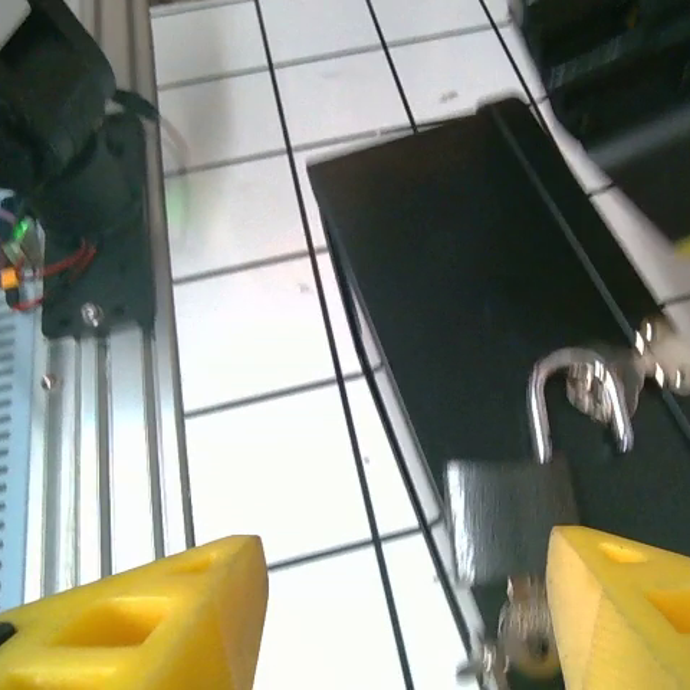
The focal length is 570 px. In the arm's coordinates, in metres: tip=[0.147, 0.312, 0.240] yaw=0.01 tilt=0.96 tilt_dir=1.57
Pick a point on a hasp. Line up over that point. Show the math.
Hasp: pixel (659, 367)
Going straight down, the gripper lands at: (400, 627)
Gap right in the image ≈ 0.074 m
Gap up in the image ≈ 0.057 m
Image right, in the arm's axes = (cos(yaw), sin(yaw)) = (cos(0.01), sin(0.01)) = (1.000, 0.010)
Image up, in the arm's axes = (-sin(yaw), cos(yaw)) = (-0.010, 1.000)
Move = gap right × image right + gap up × image up = 0.074 × (1.000, 0.010) + 0.057 × (-0.010, 1.000) = (0.073, 0.058) m
Goal = tip + move = (0.147, 0.312) + (0.073, 0.058) = (0.220, 0.370) m
Distance to move = √(0.073² + 0.058²) = 0.093 m
Lined up already (within 0.02 m)? 0.093 ≥ 0.02, so no
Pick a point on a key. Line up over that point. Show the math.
Key: pixel (521, 638)
Going straight down, the gripper lands at: (400, 627)
Gap right in the image ≈ 0.026 m
Gap up in the image ≈ -0.011 m
Image right, in the arm's axes = (cos(yaw), sin(yaw)) = (cos(0.01), sin(0.01)) = (1.000, 0.010)
Image up, in the arm's axes = (-sin(yaw), cos(yaw)) = (-0.010, 1.000)
Move = gap right × image right + gap up × image up = 0.026 × (1.000, 0.010) + (-0.011) × (-0.010, 1.000) = (0.026, -0.011) m
Goal = tip + move = (0.147, 0.312) + (0.026, -0.011) = (0.173, 0.301) m
Distance to move = √(0.026² + (-0.011)²) = 0.028 m
Lined up already (within 0.02 m)? 0.028 ≥ 0.02, so no
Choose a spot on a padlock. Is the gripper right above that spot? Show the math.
Padlock: pixel (508, 509)
Going straight down, the gripper lands at: (400, 627)
Gap right in the image ≈ 0.025 m
Gap up in the image ≈ 0.018 m
Image right, in the arm's axes = (cos(yaw), sin(yaw)) = (cos(0.01), sin(0.01)) = (1.000, 0.010)
Image up, in the arm's axes = (-sin(yaw), cos(yaw)) = (-0.010, 1.000)
Move = gap right × image right + gap up × image up = 0.025 × (1.000, 0.010) + 0.018 × (-0.010, 1.000) = (0.025, 0.018) m
Goal = tip + move = (0.147, 0.312) + (0.025, 0.018) = (0.172, 0.330) m
Distance to move = √(0.025² + 0.018²) = 0.031 m
Lined up (within 0.02 m)? 0.031 ≥ 0.02, so no
